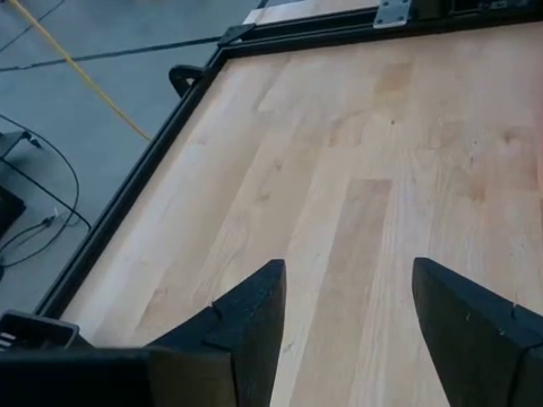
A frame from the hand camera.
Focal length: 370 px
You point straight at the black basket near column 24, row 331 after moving thirty-one centimetres left and nineteen centimetres down.
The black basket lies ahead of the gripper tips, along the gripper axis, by twenty-one centimetres.
